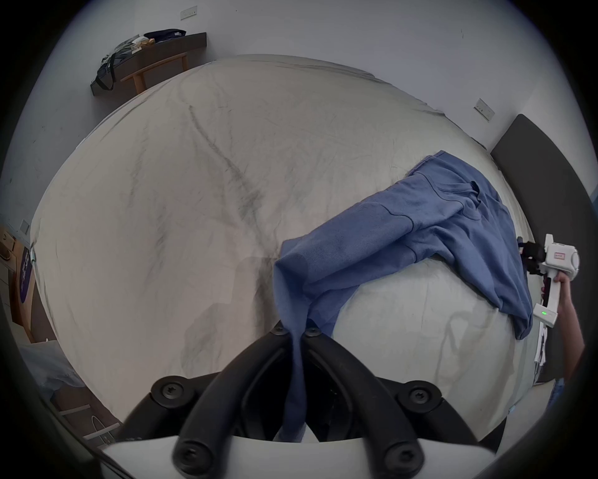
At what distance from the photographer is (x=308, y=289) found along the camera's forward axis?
134 mm

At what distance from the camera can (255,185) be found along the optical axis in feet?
0.590

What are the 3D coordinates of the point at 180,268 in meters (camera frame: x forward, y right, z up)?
(0.131, -0.103, -0.025)

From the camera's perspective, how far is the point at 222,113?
251 millimetres

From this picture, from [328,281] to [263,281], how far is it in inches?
2.05

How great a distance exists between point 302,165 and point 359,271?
0.460 ft

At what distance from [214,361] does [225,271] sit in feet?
0.243

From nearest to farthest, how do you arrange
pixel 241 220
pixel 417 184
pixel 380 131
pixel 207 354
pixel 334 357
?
pixel 334 357 → pixel 207 354 → pixel 241 220 → pixel 417 184 → pixel 380 131

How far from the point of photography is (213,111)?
254mm

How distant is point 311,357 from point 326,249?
0.080 m

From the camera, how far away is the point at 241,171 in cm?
18.6

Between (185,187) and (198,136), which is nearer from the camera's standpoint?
(185,187)

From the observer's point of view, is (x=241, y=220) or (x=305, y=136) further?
(x=305, y=136)

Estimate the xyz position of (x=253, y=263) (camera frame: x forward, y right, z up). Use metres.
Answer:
(0.144, -0.038, -0.019)

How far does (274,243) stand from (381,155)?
22.9 centimetres

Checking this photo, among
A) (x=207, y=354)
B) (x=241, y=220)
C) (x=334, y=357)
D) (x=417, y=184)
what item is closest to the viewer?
(x=334, y=357)

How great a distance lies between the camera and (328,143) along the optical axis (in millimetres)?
236

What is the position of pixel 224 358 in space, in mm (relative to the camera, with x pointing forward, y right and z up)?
(107, -57, -89)

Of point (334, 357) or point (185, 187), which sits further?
point (185, 187)

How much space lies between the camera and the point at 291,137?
0.752ft

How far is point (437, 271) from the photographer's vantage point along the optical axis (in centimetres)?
16.5

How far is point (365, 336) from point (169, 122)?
0.449 m

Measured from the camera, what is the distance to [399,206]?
6.85 inches
